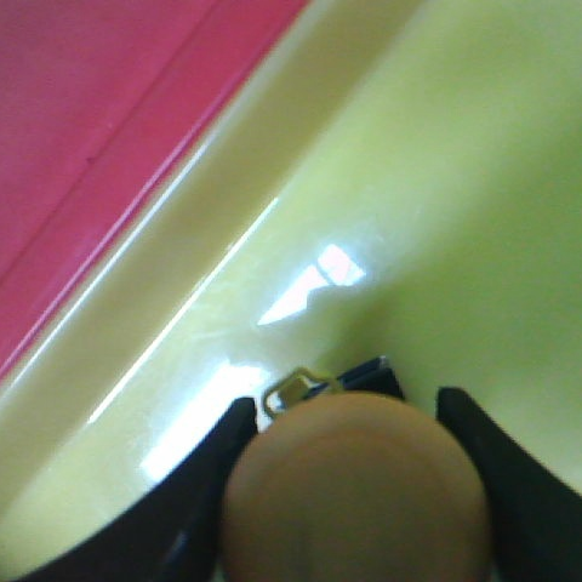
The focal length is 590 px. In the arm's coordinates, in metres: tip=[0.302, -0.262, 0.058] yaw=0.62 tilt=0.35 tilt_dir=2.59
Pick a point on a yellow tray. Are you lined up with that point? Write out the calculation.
Yellow tray: at (477, 193)
Where the gripper would land: (354, 439)
Offset right in the image ≈ 0.027 m
Offset up in the image ≈ 0.052 m
Image right, in the arm's axes = (cos(yaw), sin(yaw)) = (cos(0.62), sin(0.62)) = (0.814, 0.581)
Image up, in the arm's axes = (-sin(yaw), cos(yaw)) = (-0.581, 0.814)
Move = offset right * image right + offset up * image up = 0.027 * (0.814, 0.581) + 0.052 * (-0.581, 0.814) = (-0.008, 0.058) m
Target = tip + move = (0.302, -0.262) + (-0.008, 0.058) = (0.294, -0.204) m
Length of the move = sqrt((-0.008)^2 + 0.058^2) = 0.059 m
Lined up (within 0.02 m)? 0.059 >= 0.02, so no
